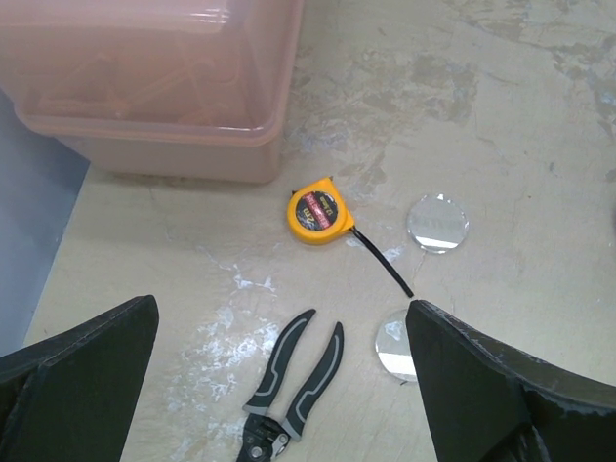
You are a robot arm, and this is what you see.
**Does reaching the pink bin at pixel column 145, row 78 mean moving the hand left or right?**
left

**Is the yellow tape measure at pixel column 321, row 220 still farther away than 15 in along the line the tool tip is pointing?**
nope

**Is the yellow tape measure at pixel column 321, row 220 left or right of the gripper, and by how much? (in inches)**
right by 1.0

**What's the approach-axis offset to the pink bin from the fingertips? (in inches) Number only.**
7.3

